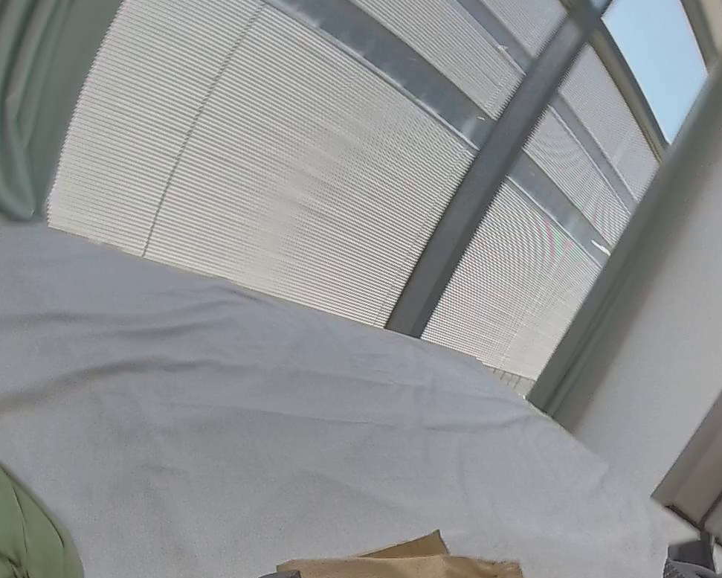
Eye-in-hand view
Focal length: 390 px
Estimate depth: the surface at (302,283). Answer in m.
1.419 metres
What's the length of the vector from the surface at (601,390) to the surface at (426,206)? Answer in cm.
134.8 centimetres
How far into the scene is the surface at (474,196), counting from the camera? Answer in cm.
148.3 centimetres
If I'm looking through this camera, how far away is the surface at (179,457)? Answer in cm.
40.3 centimetres
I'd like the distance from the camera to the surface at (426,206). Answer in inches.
60.6 inches
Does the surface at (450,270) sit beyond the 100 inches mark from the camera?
No
